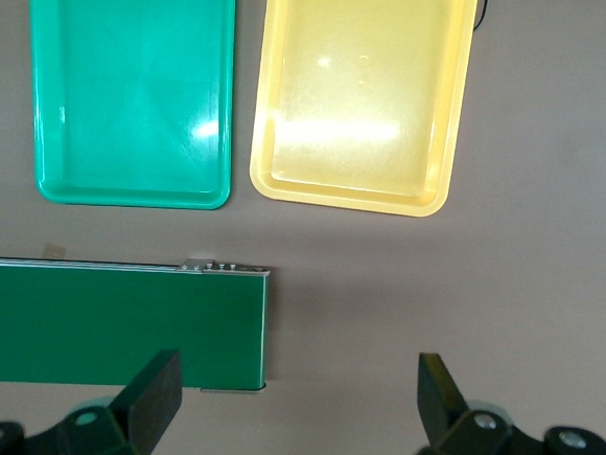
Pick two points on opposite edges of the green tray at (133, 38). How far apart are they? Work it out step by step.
True span ≈ 25.1 cm
Edge pixels: (33, 85), (231, 85)
Span in pixels = 231 - 33 = 198 px
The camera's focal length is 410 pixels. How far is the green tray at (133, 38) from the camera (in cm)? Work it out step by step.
Depth = focal length * true span / span in pixels = 410 * 25.1 / 198 = 52.0 cm
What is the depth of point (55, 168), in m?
0.538
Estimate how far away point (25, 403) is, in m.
0.579
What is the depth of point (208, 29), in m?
0.533
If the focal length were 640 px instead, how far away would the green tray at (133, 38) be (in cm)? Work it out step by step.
Depth = focal length * true span / span in pixels = 640 * 25.1 / 198 = 81.1 cm
